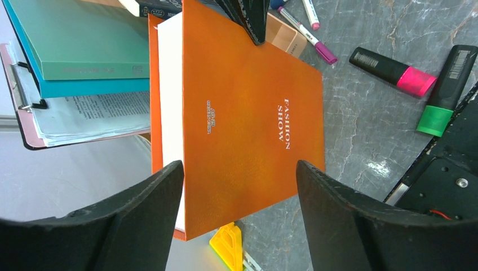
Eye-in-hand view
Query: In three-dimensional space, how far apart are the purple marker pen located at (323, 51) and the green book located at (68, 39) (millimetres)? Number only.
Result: 345
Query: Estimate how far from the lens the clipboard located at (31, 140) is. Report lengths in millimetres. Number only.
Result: 291
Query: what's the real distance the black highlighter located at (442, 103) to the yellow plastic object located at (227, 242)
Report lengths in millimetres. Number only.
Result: 421
